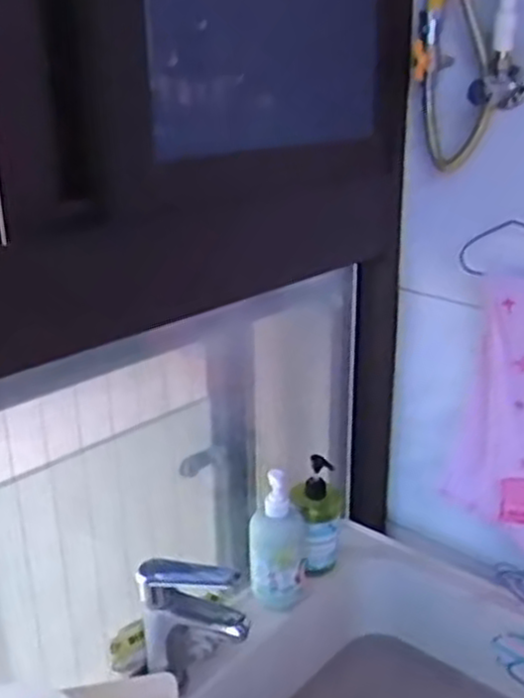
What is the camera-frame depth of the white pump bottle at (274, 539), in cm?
101.1
